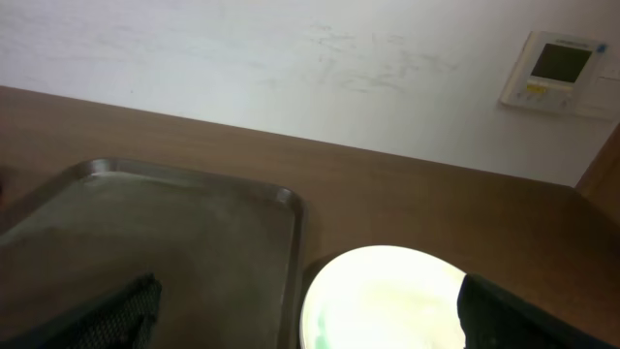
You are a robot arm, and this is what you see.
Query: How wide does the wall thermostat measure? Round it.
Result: ~5 in
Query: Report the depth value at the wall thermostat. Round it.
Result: ~21 in
